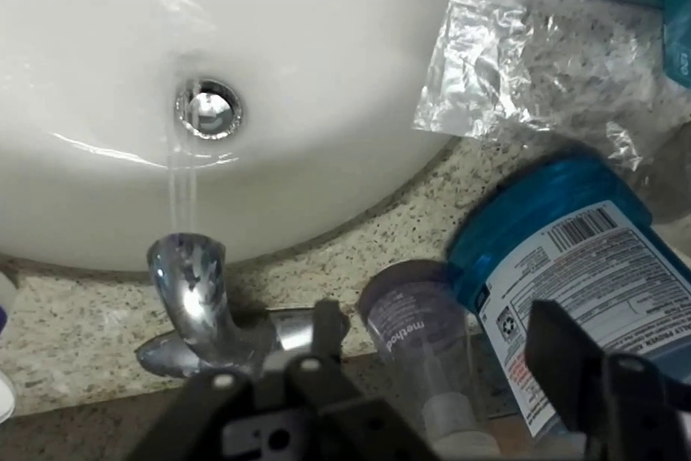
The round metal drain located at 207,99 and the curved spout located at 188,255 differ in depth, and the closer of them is the curved spout.
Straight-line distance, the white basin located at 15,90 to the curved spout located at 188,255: 18.7 cm.
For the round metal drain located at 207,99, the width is 5.0 cm.
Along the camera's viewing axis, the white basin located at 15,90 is 36.1 cm out.
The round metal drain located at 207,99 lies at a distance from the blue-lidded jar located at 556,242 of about 27.5 cm.
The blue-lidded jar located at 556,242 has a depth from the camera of 29.9 cm.
